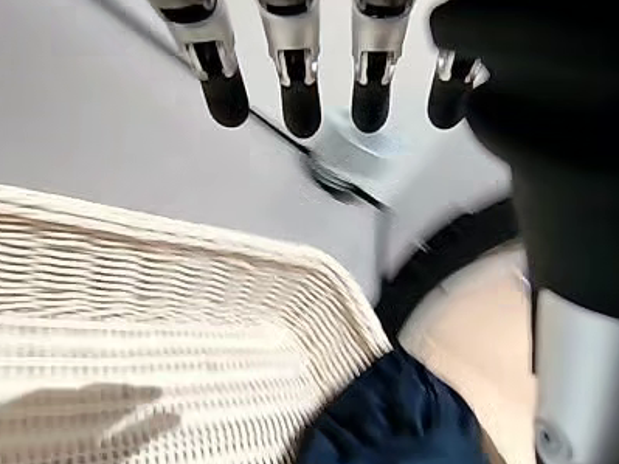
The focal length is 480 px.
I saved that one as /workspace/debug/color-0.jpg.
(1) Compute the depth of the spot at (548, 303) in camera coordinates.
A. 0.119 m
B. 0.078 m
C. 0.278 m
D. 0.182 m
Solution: B
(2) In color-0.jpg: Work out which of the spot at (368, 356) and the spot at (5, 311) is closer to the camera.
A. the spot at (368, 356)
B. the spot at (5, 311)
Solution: B
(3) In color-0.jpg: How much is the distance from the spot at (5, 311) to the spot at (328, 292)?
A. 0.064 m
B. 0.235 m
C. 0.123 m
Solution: B
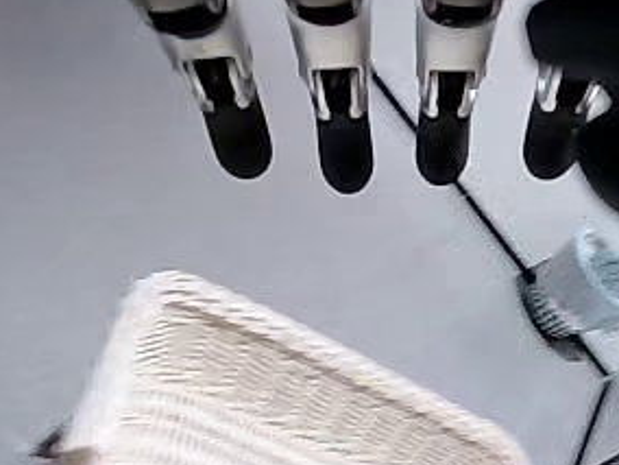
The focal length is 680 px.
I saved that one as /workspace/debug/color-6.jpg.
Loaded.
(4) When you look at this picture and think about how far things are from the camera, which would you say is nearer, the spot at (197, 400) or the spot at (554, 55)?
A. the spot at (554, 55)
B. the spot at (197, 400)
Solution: A
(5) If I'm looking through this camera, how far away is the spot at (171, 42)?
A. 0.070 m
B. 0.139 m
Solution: B
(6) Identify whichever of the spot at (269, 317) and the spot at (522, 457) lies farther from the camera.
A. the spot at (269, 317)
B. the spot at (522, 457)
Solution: B
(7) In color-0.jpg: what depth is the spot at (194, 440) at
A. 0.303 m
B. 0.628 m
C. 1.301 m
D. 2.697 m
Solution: A
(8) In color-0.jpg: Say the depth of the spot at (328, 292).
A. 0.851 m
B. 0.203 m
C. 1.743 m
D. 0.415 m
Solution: D
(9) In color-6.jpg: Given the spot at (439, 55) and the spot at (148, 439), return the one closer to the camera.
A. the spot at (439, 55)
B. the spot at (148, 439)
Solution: A
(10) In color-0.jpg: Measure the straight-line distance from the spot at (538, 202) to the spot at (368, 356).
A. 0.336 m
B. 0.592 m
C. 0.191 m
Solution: A
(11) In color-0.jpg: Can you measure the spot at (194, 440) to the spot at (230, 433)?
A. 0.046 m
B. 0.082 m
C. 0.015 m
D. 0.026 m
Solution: D
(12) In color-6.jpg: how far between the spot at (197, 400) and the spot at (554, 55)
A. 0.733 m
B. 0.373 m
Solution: B
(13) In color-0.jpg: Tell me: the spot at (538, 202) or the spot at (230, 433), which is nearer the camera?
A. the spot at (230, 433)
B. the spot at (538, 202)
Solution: B
